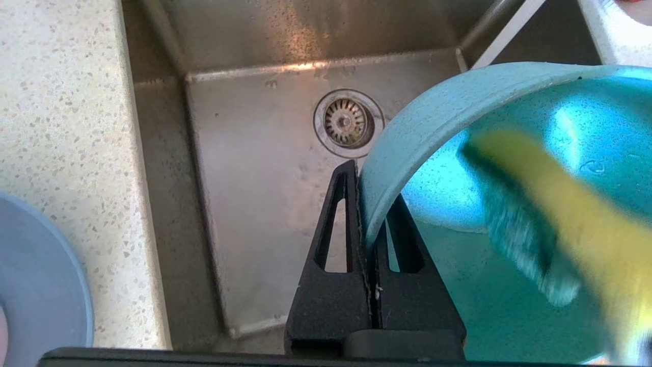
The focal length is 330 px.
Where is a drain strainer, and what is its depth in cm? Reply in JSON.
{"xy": [349, 124], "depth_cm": 50.3}
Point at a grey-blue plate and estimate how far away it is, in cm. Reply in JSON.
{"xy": [44, 286], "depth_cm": 20.1}
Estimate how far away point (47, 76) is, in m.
0.237
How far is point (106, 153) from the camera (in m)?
0.234
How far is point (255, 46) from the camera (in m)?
0.404
